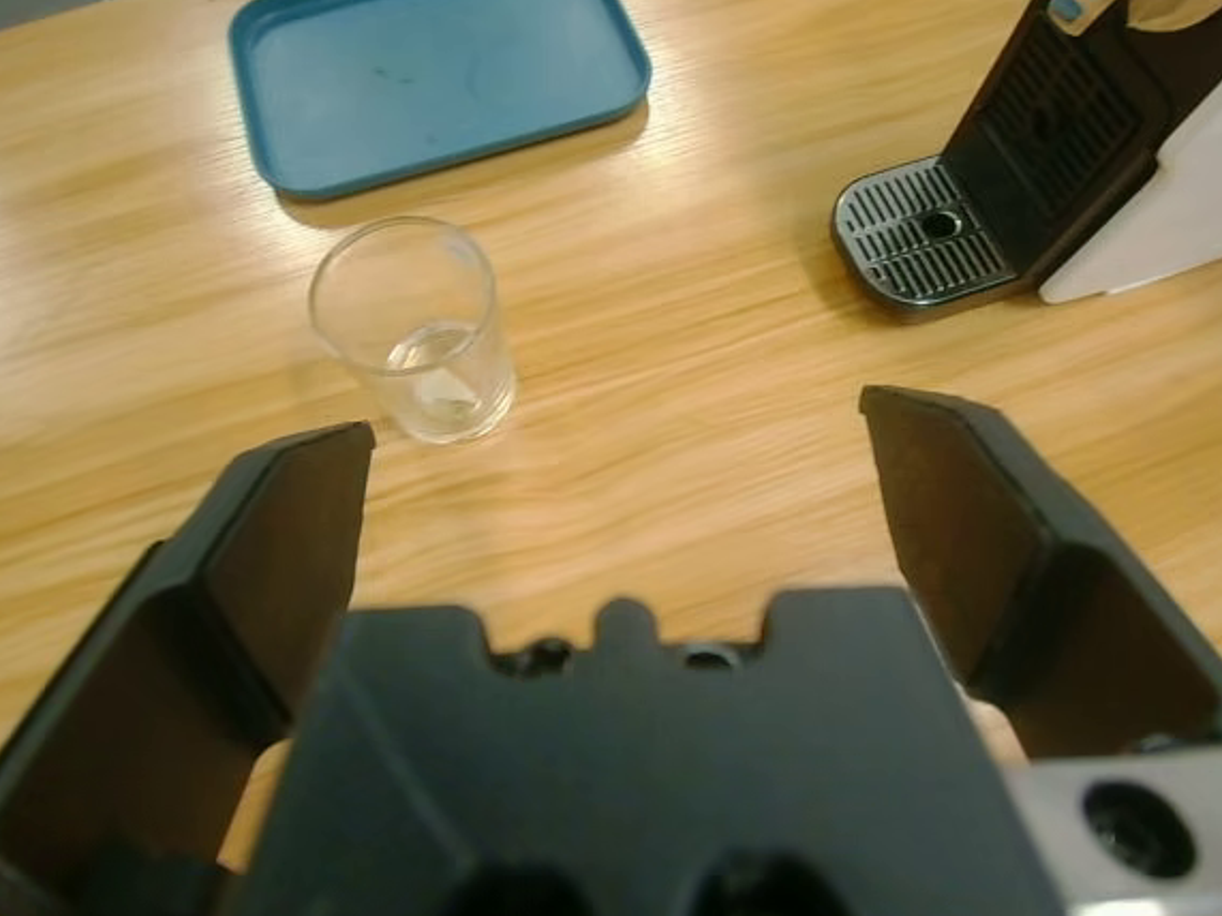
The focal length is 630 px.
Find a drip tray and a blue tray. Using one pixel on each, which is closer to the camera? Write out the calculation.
Drip tray: at (908, 232), depth ≈ 32.9 cm
Blue tray: at (429, 60), depth ≈ 39.4 cm
Depths: 32.9 < 39.4
Closer: drip tray
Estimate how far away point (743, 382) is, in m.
0.328
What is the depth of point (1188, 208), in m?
0.277
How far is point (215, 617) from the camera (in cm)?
7.5
